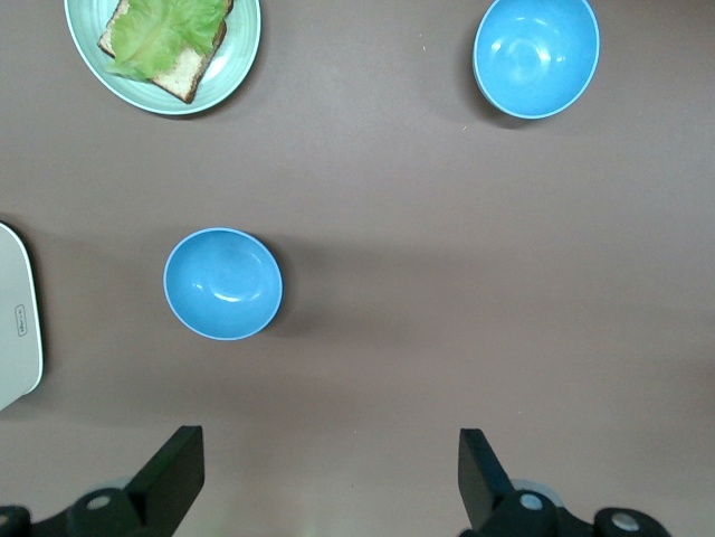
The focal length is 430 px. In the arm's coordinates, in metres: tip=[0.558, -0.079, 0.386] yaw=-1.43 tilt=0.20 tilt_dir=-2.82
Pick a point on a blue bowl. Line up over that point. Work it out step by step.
Blue bowl: pixel (221, 276)
Where the gripper would land: (340, 236)
Gap right in the picture ≈ -0.150 m
Gap up in the picture ≈ -0.045 m
Picture right, in the arm's axes = (cos(yaw), sin(yaw)) = (cos(-1.43), sin(-1.43)) = (0.140, -0.990)
Picture up, in the arm's axes = (-sin(yaw), cos(yaw)) = (0.990, 0.140)
Move = gap right × picture right + gap up × picture up = -0.150 × (0.140, -0.990) + (-0.045) × (0.990, 0.140) = (-0.066, 0.142) m
New position = tip + move = (0.558, -0.079) + (-0.066, 0.142) = (0.492, 0.063) m
Distance to move = √((-0.066)² + 0.142²) = 0.157 m
Lined up before moving (within 0.02 m)? 0.157 ≥ 0.02, so no
